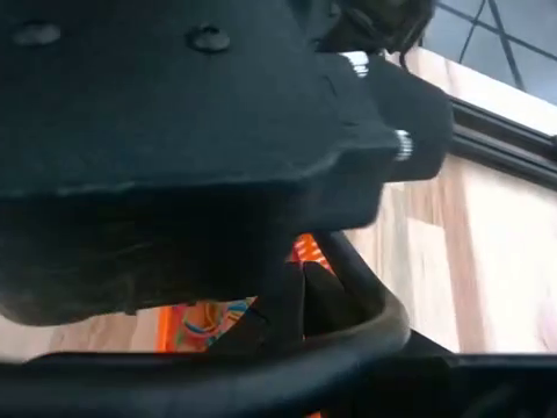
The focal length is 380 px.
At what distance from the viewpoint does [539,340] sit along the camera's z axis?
13.85 inches

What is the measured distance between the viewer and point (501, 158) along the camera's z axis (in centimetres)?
44.7

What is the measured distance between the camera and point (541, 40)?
8.999 ft

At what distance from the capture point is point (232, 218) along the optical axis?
0.162 ft

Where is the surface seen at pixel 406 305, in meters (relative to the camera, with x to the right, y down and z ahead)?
(0.108, 0.082, 0.319)

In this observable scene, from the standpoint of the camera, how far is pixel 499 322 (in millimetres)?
346

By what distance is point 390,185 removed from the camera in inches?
15.08

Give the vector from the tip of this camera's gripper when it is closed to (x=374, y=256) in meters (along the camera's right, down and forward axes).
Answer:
(0.076, 0.022, 0.223)

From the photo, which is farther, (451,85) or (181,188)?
(451,85)

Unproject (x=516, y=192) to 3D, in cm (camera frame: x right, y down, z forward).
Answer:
(28.1, -2.0, 44.9)

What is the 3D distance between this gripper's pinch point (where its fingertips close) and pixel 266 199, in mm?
66

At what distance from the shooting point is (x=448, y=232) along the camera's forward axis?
0.377 meters

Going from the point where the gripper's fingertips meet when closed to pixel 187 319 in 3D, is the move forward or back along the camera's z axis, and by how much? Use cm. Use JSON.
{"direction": "forward", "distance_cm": 12.6}

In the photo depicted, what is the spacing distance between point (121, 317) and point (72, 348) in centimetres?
3.2

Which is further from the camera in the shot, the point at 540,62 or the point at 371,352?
the point at 540,62

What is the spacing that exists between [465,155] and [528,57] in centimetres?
278.1

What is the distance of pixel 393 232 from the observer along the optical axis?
1.157 ft

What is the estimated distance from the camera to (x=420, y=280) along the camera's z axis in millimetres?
336

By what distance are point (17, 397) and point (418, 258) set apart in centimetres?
35.0

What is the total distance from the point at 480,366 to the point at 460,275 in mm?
358

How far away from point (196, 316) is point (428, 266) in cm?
22.1

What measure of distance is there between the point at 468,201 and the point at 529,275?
0.095 meters

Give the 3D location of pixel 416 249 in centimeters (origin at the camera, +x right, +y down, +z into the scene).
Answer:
(12.8, 3.7, 35.3)

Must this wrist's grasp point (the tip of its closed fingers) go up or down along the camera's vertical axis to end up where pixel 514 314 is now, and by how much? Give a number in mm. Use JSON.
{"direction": "down", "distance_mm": 80}

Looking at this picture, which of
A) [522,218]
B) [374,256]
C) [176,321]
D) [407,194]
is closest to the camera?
[176,321]

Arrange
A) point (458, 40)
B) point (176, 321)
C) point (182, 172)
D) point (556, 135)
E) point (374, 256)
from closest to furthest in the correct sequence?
1. point (182, 172)
2. point (176, 321)
3. point (374, 256)
4. point (556, 135)
5. point (458, 40)

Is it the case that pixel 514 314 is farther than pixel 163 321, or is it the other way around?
pixel 514 314
